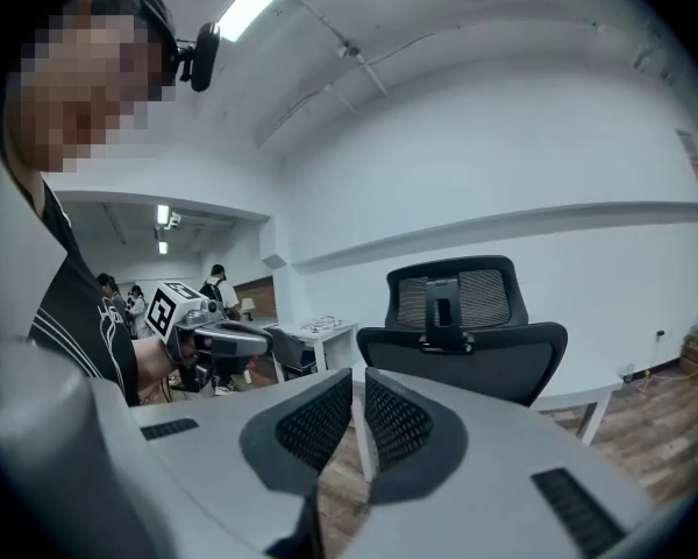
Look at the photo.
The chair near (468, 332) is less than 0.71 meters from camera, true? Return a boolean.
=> true
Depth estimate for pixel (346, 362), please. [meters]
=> roughly 1.881 meters
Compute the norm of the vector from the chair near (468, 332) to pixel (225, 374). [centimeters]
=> roughly 41.7 centimeters
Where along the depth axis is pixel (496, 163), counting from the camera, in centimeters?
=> roughly 86.9 centimeters
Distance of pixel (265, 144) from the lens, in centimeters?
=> roughly 192.1 centimeters
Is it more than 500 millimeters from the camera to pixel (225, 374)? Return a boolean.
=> false
